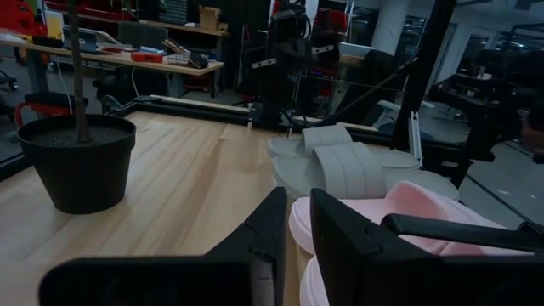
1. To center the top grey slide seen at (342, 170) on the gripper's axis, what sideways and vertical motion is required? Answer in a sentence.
The gripper should go 7.5 cm to the right and 8.0 cm down.
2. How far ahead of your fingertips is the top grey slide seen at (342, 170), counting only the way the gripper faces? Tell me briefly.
Still 22.3 cm.
